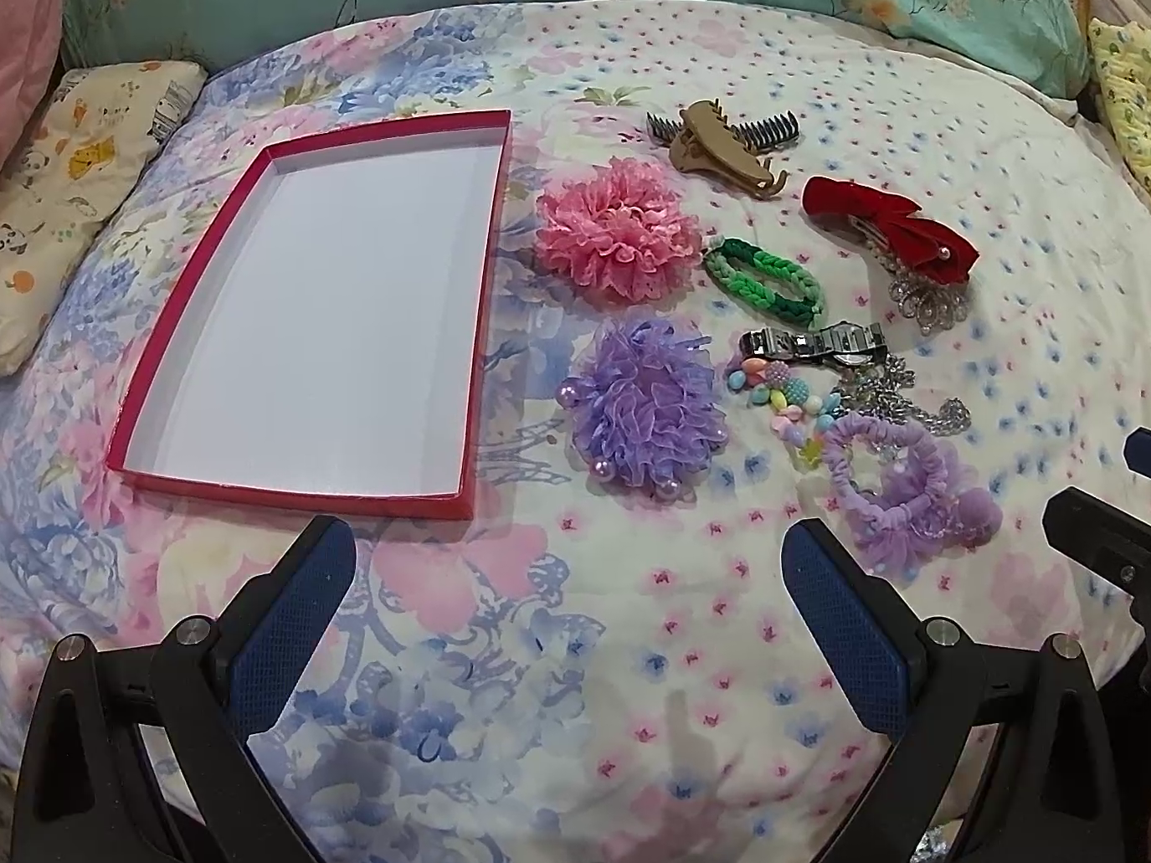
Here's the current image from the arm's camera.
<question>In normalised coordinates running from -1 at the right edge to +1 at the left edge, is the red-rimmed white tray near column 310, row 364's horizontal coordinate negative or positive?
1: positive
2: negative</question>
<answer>1</answer>
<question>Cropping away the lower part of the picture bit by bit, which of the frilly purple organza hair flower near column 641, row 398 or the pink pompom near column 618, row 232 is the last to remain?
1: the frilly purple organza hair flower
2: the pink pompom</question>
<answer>2</answer>
